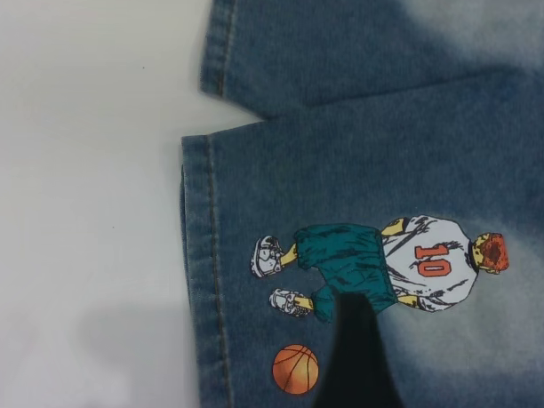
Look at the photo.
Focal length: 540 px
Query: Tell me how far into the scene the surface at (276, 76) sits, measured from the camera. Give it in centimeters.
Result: 35.9
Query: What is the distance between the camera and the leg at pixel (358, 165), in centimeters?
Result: 34.9
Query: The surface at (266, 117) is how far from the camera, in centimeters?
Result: 35.0
